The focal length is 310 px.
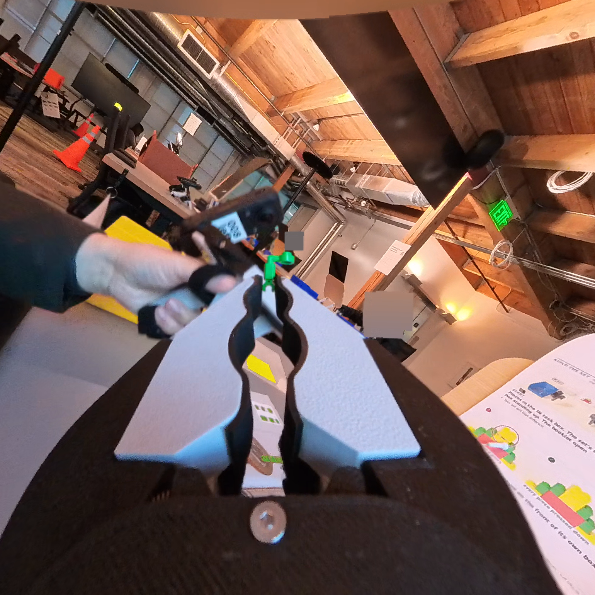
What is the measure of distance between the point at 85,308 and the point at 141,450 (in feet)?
1.48

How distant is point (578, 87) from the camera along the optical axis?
280.2 cm

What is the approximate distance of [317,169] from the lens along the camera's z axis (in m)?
3.50

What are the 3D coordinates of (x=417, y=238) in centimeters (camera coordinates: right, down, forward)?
(138.4, -70.0, 383.1)

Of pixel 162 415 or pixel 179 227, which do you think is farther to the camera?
pixel 179 227

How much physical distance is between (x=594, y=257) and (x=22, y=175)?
6.85 metres

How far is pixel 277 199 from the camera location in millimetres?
335

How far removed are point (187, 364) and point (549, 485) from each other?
1.617 ft

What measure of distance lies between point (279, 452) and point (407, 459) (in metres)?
0.43

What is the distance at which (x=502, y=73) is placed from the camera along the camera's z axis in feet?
10.22

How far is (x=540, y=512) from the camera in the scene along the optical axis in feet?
1.23

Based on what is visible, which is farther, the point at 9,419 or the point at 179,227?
the point at 179,227

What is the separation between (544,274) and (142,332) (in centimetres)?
629.6

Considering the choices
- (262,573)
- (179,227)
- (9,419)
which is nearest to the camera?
(262,573)

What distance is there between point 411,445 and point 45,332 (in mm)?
405

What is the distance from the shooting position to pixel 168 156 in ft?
8.68

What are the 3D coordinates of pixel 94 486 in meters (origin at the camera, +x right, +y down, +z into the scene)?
(-0.039, 0.036, 0.055)

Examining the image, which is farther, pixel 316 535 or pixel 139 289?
pixel 139 289

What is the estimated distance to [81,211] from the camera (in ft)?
5.70

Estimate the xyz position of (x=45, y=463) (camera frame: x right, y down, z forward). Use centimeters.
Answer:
(-5.1, 3.3, 5.8)

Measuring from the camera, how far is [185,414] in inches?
2.74

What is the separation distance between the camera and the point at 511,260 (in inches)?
181.50

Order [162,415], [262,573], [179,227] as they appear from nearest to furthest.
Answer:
1. [262,573]
2. [162,415]
3. [179,227]
